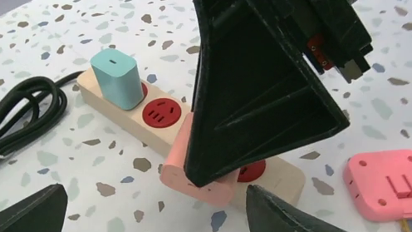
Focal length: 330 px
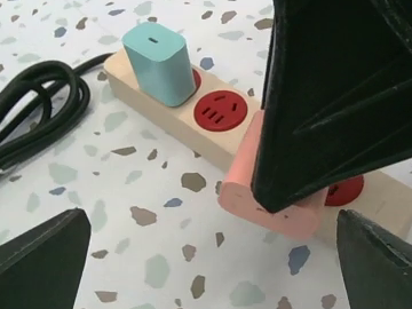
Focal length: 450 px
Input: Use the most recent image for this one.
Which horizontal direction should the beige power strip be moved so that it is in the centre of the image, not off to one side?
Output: Left.
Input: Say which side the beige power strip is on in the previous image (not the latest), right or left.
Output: Right.
